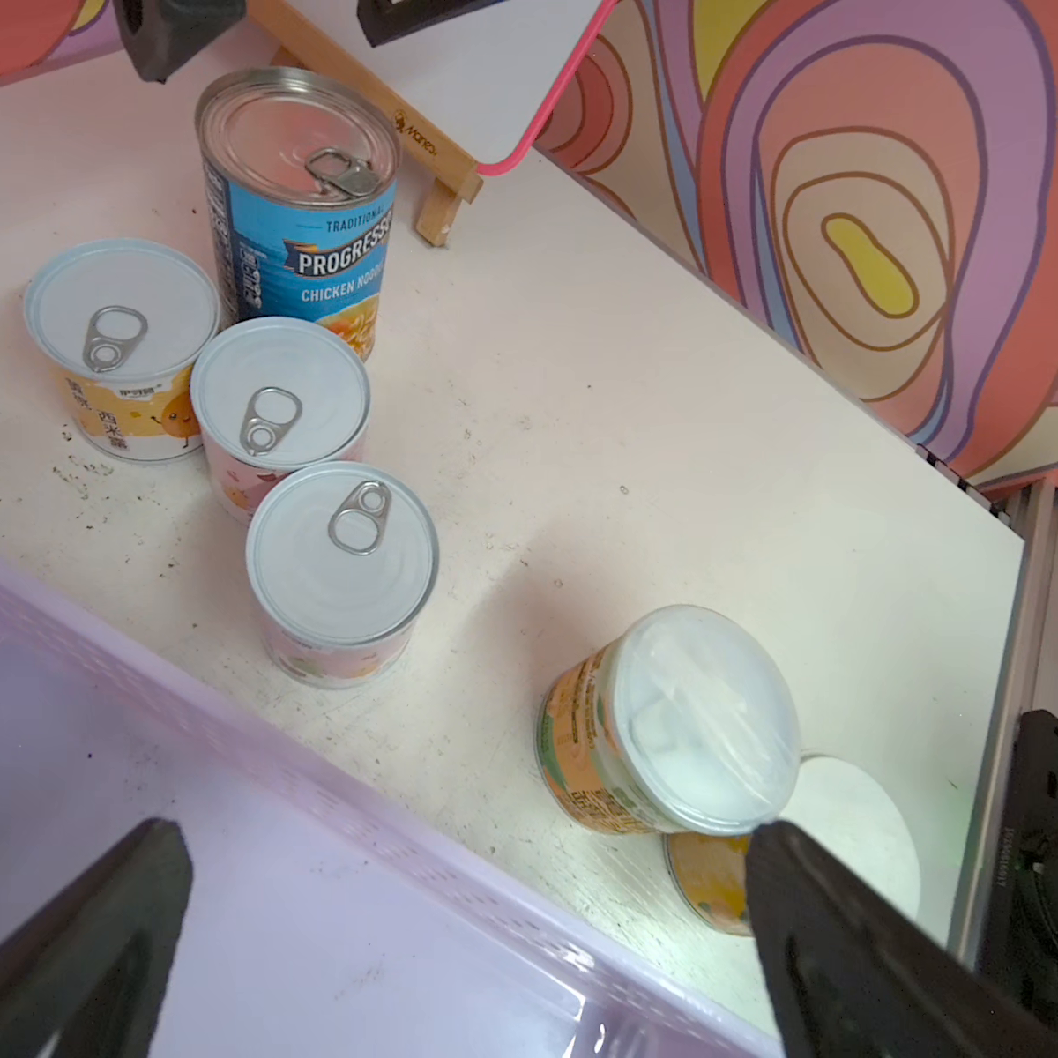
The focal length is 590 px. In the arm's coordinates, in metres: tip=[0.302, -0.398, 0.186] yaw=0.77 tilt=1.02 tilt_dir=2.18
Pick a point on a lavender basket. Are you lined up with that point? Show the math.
Lavender basket: pixel (0, 805)
Going straight down, the gripper lands at: (361, 873)
Gap right in the picture ≈ -0.134 m
Gap up in the picture ≈ 0.021 m
Picture right, in the arm's axes = (cos(yaw), sin(yaw)) = (cos(0.77), sin(0.77)) = (0.718, 0.696)
Picture up, in the arm's axes = (-sin(yaw), cos(yaw)) = (-0.696, 0.718)
Move = gap right · picture right + gap up · picture up = -0.134 · (0.718, 0.696) + 0.021 · (-0.696, 0.718) = (-0.111, -0.078) m
New position = tip + move = (0.302, -0.398) + (-0.111, -0.078) = (0.191, -0.476) m
Length of the move = √((-0.111)² + (-0.078)²) = 0.136 m
Lined up (within 0.02 m)? 0.136 ≥ 0.02, so no
